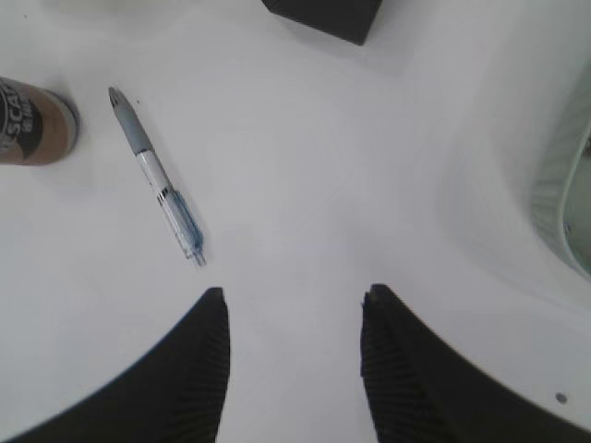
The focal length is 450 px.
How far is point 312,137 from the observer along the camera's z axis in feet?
1.02

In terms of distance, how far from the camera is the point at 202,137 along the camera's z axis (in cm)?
32.6

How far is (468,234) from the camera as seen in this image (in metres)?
0.29

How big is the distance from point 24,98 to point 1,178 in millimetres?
103

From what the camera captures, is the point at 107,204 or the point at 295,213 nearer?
the point at 295,213

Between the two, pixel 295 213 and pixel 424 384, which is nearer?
pixel 424 384

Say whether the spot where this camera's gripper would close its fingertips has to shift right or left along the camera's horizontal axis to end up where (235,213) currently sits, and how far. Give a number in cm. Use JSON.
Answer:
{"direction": "left", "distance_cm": 4.4}

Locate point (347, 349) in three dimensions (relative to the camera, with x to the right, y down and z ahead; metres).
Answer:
(0.034, 0.099, 0.309)

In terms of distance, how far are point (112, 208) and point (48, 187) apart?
0.188ft

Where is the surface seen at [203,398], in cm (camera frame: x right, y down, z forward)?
(-1.9, 3.9, 9.1)

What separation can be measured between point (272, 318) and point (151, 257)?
3.98 inches

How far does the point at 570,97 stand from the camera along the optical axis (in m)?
0.27

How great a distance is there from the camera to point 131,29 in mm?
336

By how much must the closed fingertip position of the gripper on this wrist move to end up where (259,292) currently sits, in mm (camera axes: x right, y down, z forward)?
(-26, 37, 200)

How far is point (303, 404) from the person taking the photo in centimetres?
31.7

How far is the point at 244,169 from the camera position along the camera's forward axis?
320 millimetres

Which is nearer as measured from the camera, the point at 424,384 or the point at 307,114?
the point at 424,384

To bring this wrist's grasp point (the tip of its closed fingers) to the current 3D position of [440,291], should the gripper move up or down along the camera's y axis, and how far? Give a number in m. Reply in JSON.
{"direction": "down", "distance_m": 0.031}

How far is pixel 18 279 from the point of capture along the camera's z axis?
0.36 m

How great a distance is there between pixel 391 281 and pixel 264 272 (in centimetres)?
8.7

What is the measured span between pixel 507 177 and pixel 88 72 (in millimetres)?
306

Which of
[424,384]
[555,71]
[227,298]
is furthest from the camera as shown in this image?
[227,298]

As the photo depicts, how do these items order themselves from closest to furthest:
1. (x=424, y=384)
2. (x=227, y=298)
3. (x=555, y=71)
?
(x=424, y=384)
(x=555, y=71)
(x=227, y=298)

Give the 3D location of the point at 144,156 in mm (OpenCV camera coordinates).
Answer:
(-110, -34, 327)

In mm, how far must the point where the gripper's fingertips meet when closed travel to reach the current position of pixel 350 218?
190

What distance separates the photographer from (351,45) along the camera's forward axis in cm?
30.4
